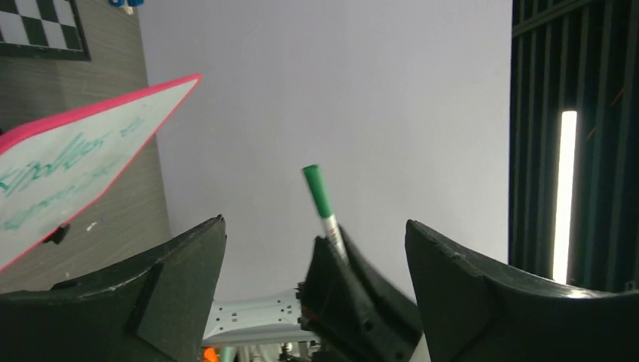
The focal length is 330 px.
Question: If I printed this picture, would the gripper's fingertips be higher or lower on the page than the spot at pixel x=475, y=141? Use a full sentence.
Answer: In the picture, the gripper's fingertips appear lower than the spot at pixel x=475, y=141.

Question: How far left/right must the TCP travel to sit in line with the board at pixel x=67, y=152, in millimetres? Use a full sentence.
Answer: The horizontal offset in the image from the tool tip to the board at pixel x=67, y=152 is 192 mm left.

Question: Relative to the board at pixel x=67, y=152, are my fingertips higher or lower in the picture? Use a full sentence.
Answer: In the picture, the fingertips appear lower than the board at pixel x=67, y=152.

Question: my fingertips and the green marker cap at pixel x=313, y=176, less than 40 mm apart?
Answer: no

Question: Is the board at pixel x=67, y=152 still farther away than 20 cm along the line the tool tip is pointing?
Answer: no

